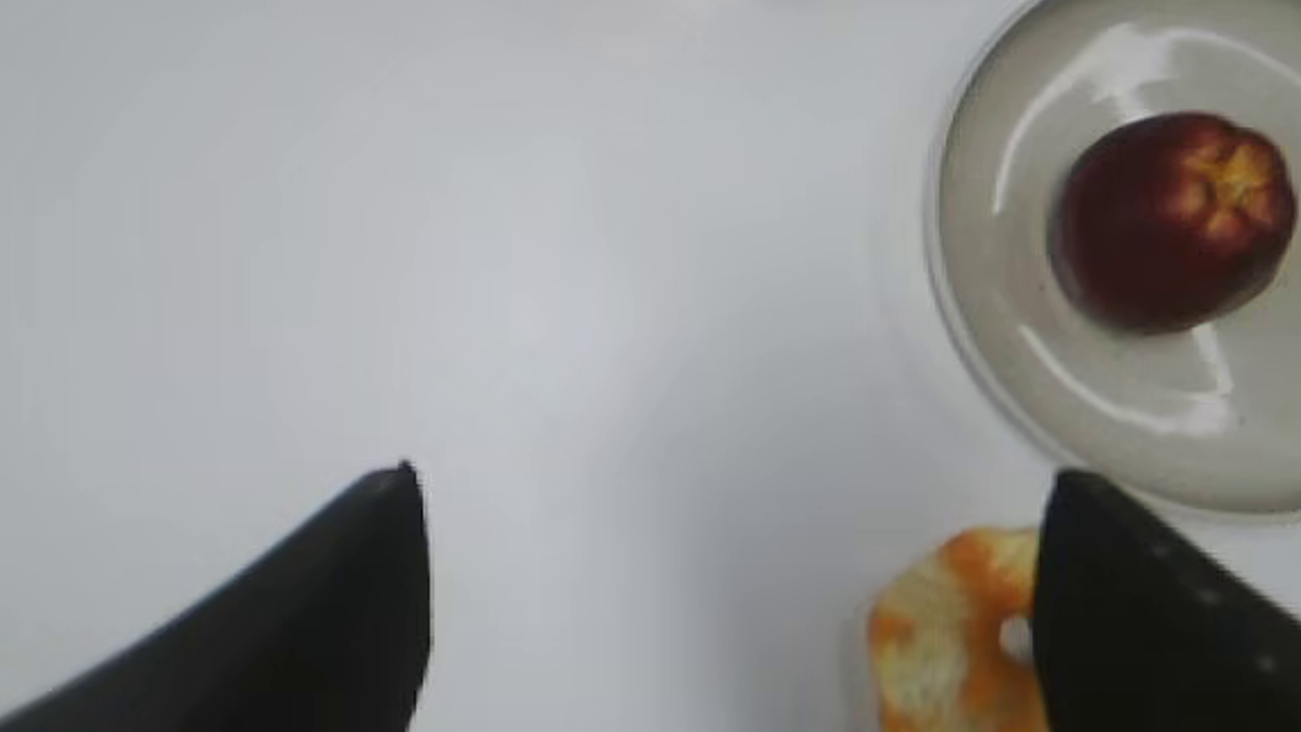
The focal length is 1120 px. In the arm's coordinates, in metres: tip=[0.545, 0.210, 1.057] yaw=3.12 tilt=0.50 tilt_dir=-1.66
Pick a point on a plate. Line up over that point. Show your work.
Plate: pixel (1015, 337)
Going straight down, the gripper lands at: (686, 444)
Gap right in the image ≈ 0.119 m
Gap up in the image ≈ 0.040 m
Image right, in the arm's axes = (cos(yaw), sin(yaw)) = (cos(3.12), sin(3.12)) = (-1.000, 0.022)
Image up, in the arm's axes = (-sin(yaw), cos(yaw)) = (-0.022, -1.000)
Move = gap right × image right + gap up × image up = 0.119 × (-1.000, 0.022) + 0.040 × (-0.022, -1.000) = (-0.120, -0.037) m
New position = tip + move = (0.545, 0.210) + (-0.120, -0.037) = (0.425, 0.173) m
Distance to move = √((-0.120)² + (-0.037)²) = 0.126 m
Lined up to begin with (within 0.02 m)? 0.126 ≥ 0.02, so no
